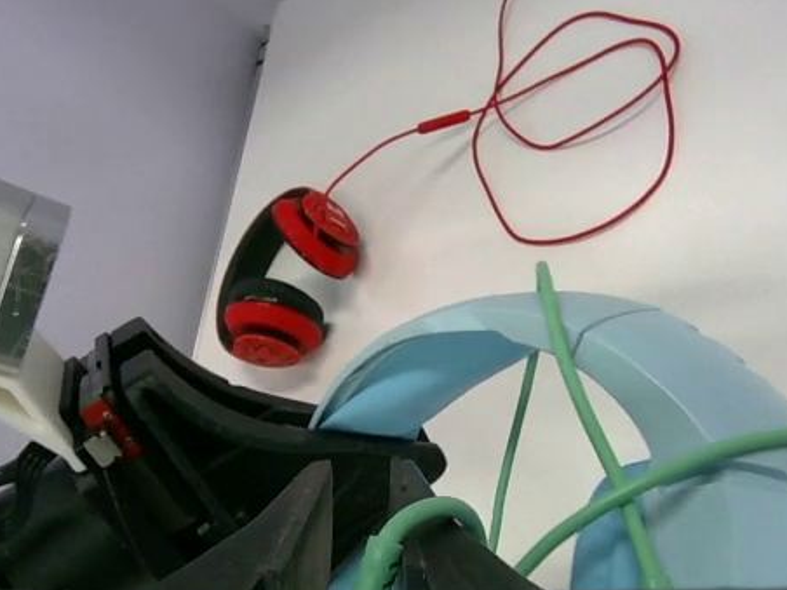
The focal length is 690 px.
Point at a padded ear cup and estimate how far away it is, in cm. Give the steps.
Pixel: (274, 324)
Edges: (225, 322), (322, 322)
Size in pixels = 322 − 225 = 97 px
Actual size ≈ 8.3 cm
Depth = focal length × actual size / size in pixels = 690 × 8.3 / 97 = 59.0 cm
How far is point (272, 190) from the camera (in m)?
0.768
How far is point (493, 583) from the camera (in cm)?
8.3
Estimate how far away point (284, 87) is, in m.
0.815
